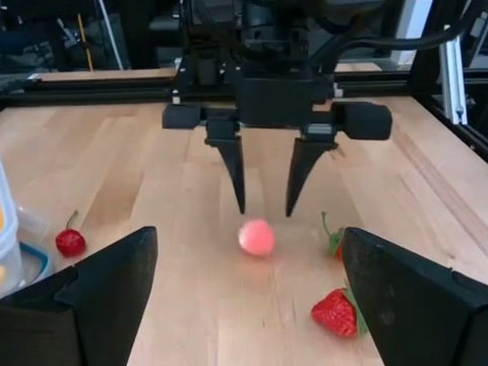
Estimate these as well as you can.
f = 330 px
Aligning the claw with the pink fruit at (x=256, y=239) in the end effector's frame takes 20 millimetres to the right and 87 millimetres down.
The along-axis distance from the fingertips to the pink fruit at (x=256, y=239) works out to 159 millimetres.
